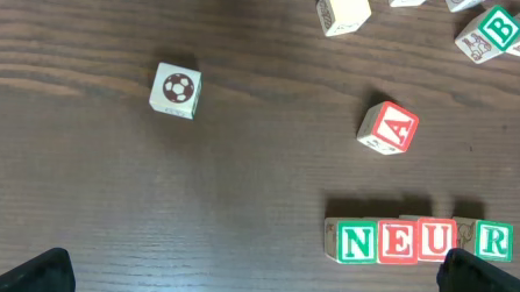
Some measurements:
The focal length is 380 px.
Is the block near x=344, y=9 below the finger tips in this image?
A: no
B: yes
A
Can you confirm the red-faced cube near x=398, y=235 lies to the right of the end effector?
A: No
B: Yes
B
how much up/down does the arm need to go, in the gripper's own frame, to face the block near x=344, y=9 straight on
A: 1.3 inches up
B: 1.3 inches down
A
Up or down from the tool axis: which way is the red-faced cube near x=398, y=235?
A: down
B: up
A
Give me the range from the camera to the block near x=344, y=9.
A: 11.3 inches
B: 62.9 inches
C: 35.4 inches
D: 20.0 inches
A
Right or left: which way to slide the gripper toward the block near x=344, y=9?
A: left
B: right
B
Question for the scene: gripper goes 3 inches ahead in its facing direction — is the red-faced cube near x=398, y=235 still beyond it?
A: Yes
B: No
A
